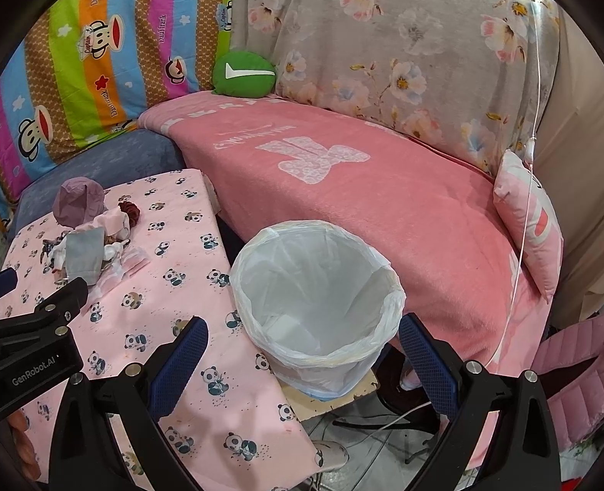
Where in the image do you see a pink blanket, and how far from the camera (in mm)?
(361, 195), 461 mm

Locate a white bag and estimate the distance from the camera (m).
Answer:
(319,299), 0.513 m

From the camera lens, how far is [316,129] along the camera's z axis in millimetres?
732

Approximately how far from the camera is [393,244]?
37.6cm

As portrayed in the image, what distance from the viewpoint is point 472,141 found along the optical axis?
0.655m

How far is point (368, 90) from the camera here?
816mm

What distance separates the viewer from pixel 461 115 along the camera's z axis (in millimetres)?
627

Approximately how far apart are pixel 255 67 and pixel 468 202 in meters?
1.191

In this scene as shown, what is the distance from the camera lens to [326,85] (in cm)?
93.1

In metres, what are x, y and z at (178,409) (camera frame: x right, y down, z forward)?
(-0.138, 0.180, 0.191)

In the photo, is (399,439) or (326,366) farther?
(399,439)

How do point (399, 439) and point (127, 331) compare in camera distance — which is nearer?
point (127, 331)

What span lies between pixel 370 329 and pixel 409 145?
715mm

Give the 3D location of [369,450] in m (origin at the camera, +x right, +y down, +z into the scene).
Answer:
(0.270, 0.825, 0.667)

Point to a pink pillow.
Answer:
(530,222)

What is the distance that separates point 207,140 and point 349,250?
19.55 inches

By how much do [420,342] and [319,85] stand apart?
3.903 ft

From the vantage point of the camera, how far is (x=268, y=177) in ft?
1.573

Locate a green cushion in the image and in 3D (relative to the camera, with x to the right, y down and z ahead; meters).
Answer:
[244,74], at (-0.302, -0.899, 0.990)

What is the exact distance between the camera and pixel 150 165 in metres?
0.682

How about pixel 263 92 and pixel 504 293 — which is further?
pixel 263 92
